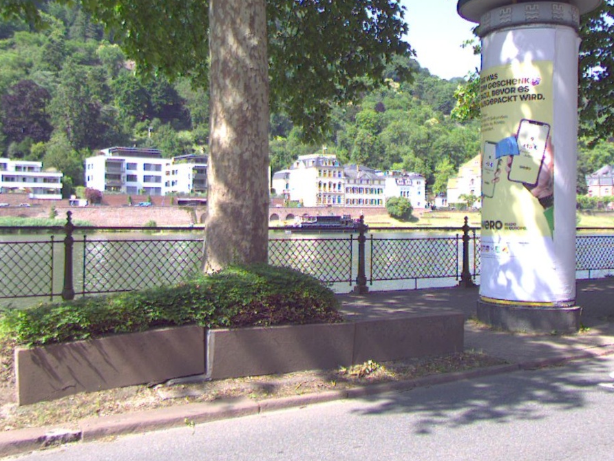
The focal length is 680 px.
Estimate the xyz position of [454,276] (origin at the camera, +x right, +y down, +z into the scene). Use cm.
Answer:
(283, 85, 1326)

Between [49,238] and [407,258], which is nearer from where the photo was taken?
[49,238]

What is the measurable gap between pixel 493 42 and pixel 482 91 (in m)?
0.63

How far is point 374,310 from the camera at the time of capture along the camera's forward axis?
9488 millimetres

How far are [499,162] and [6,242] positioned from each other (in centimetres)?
649

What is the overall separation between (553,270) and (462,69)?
1275cm

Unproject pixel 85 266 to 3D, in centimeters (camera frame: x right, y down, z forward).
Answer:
(-306, 48, 926)

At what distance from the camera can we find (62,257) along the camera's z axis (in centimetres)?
903

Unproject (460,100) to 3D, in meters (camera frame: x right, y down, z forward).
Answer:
(4.54, -3.70, 20.11)

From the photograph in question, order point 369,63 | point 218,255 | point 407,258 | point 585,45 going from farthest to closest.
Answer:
point 585,45, point 369,63, point 407,258, point 218,255

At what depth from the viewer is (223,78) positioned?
6.65 m

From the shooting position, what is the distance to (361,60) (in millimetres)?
13588

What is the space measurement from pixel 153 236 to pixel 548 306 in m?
5.40

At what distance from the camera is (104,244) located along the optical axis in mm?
9467

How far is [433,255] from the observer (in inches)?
509

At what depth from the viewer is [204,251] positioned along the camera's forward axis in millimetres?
6768

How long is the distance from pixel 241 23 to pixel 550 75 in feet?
14.0

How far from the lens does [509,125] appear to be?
8770 mm

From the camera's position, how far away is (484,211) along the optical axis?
908 centimetres

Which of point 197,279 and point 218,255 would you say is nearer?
point 197,279

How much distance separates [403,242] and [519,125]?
4.20m

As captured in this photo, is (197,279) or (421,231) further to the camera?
(421,231)

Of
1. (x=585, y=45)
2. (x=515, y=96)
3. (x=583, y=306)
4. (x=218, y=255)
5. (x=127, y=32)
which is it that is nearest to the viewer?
(x=218, y=255)
